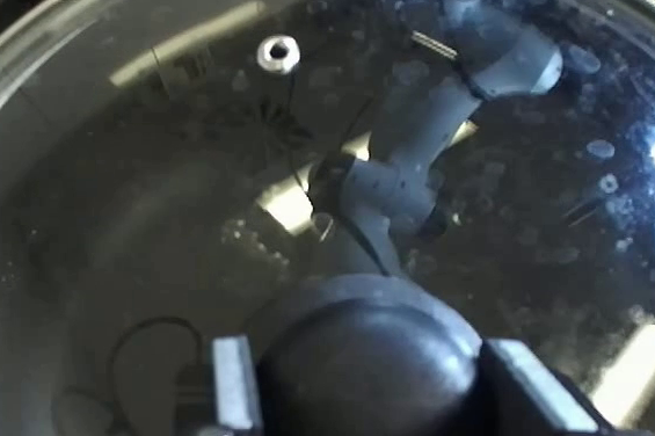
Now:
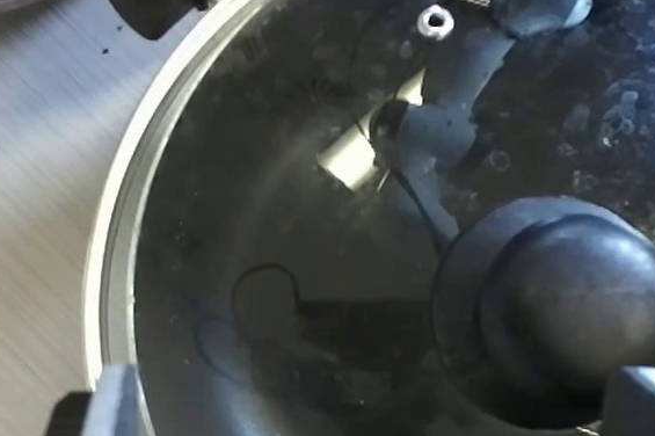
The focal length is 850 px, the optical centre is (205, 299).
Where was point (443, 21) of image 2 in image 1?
[292, 57]
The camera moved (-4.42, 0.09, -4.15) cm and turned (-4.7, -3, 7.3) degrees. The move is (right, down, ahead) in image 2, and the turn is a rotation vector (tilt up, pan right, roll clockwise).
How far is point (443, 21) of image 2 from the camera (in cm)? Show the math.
In image 1: (292, 57)
Lens distortion: small
With the camera's turn undone = (292, 57) rotated by (4.7, 3, -7.3) degrees = (303, -34)
Parallax in x = 303 - 443 = -140 px
Pixels from centre = 303 - 205 = 98 px
Depth = (focal length · move right - pixels from centre · move ahead) / parallax = (850 · (-4.42) - 98 · (-4.15)) / (-140) = (-3757 - (-406.7)) / (-140) = -3350.3 / (-140) = 23.9 cm
